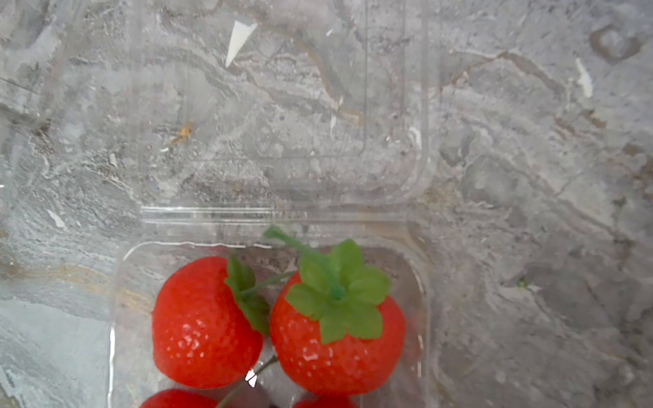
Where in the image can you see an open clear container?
(422,297)

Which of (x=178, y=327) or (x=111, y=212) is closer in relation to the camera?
(x=178, y=327)

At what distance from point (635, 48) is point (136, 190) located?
18.9 centimetres

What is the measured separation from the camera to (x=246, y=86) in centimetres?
14.4

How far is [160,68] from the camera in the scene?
14.7 cm

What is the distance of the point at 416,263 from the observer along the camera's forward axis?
5.11 inches

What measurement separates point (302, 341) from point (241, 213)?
0.061 metres

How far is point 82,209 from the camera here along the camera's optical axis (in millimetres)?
139

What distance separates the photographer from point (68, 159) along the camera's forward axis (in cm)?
14.3

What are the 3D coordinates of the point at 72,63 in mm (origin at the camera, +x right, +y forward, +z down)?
(-123, 150, -64)

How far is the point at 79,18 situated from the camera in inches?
6.05

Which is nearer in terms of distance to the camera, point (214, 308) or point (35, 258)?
point (214, 308)

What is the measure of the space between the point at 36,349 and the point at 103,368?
1.42 inches

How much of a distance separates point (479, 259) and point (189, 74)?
0.134 metres

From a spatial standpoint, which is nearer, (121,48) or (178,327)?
(178,327)

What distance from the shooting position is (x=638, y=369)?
122 millimetres

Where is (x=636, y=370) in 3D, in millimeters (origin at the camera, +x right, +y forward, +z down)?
(95, 122, 50)

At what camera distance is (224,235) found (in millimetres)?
134
